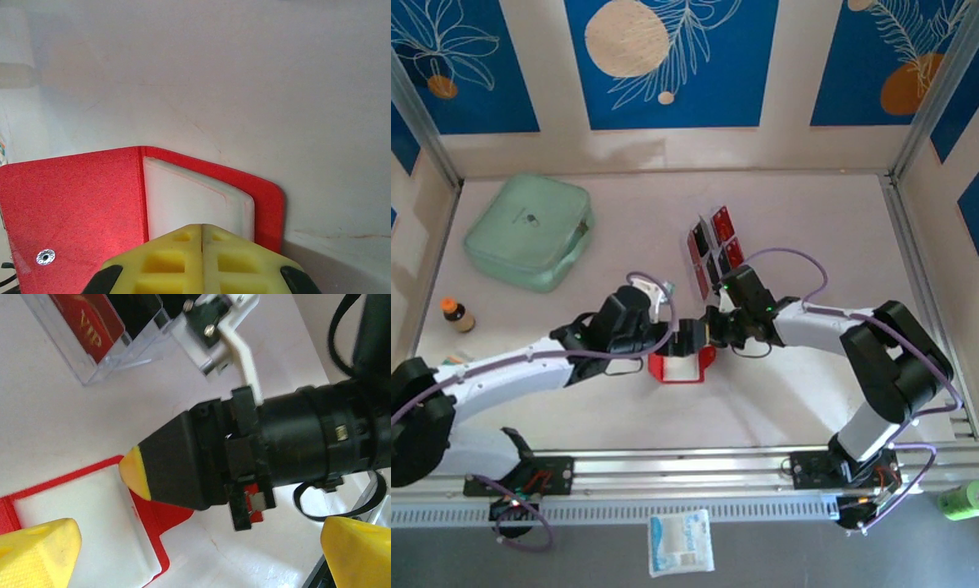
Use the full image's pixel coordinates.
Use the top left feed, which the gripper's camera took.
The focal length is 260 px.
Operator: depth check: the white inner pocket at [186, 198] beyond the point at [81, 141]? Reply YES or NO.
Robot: NO
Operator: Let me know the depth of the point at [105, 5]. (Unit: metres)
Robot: The depth is 0.155 m.
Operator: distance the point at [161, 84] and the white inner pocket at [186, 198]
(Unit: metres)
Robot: Just about 0.061 m.
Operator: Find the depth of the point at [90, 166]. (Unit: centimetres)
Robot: Close to 13.9 cm.
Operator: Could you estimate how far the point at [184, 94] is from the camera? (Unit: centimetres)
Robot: That's 12.7 cm.
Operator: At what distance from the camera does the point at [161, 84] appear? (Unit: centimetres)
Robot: 13.6 cm or so.
